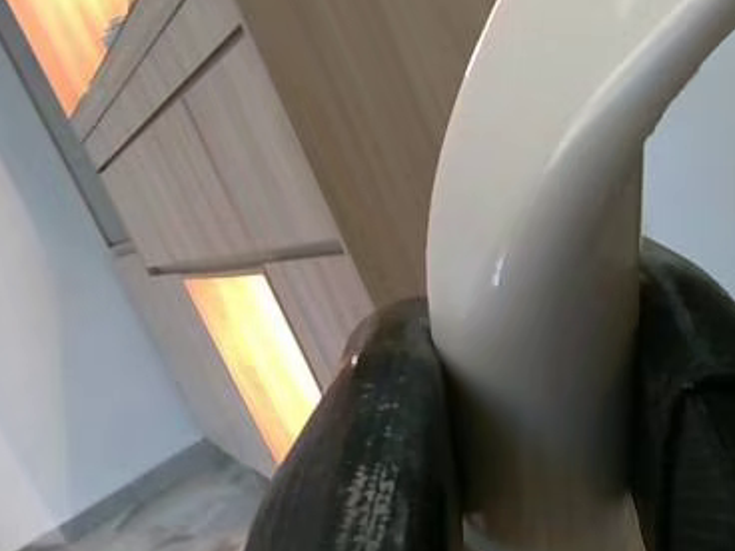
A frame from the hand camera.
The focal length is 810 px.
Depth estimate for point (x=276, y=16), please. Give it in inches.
41.7
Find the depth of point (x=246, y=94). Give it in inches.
45.4
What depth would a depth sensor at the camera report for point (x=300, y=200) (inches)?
46.0
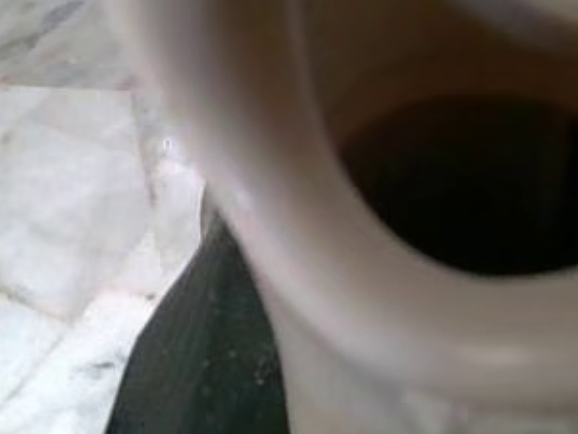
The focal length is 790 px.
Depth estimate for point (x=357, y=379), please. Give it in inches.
2.6
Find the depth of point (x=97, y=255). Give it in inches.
43.3
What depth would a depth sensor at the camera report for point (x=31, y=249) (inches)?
44.6
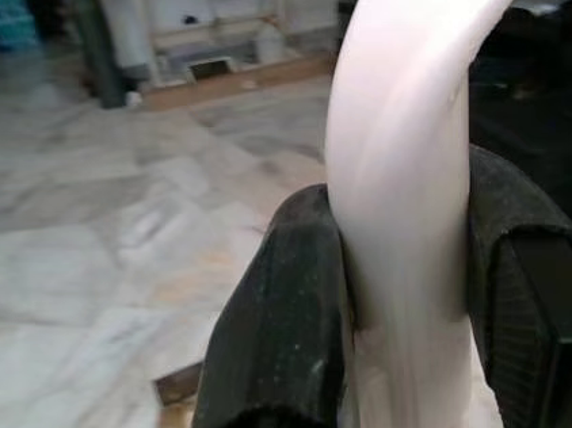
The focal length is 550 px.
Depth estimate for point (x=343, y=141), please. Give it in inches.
2.7
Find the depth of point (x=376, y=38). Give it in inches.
2.5
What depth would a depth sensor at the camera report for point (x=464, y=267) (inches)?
3.0
